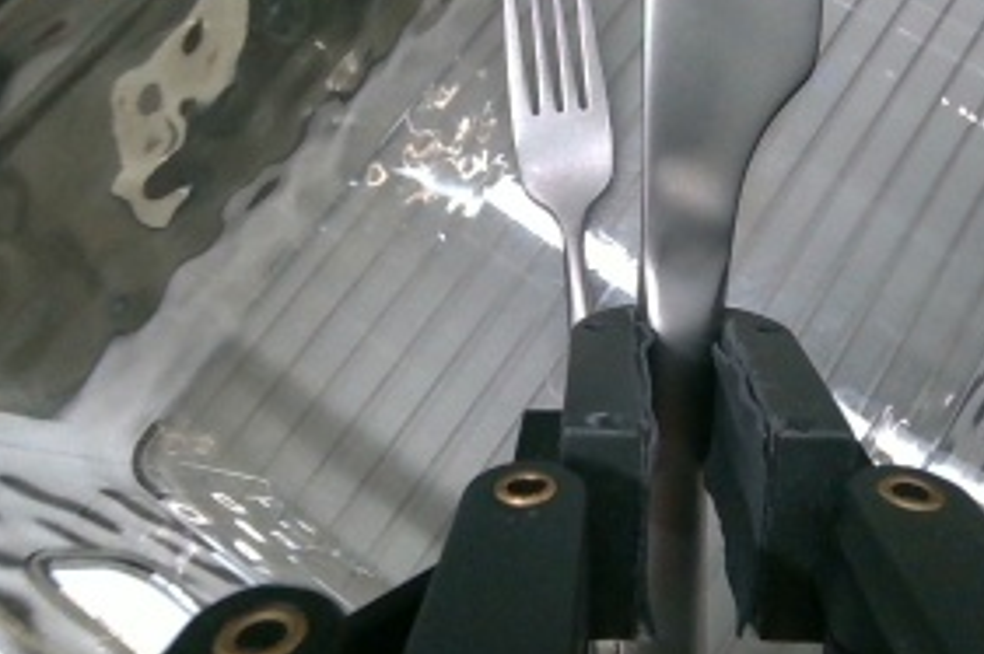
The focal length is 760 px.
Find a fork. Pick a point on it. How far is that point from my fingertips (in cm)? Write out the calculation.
Where the fingertips would meet: at (658, 355), depth ≈ 11.2 cm
Fork: at (558, 117), depth ≈ 18.8 cm
Forward = object depth − fingertip depth = 18.8 − 11.2 = 7.6 cm
Right of the fingertips ≈ -1.9 cm
Down from the fingertips ≈ -5.5 cm
Distance = √(forward² + right² + down²) = √(7.6² + (-1.9)² + (-5.5)²) = 9.6 cm
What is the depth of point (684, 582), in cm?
10.2
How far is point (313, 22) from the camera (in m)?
0.157
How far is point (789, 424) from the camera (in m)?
0.074
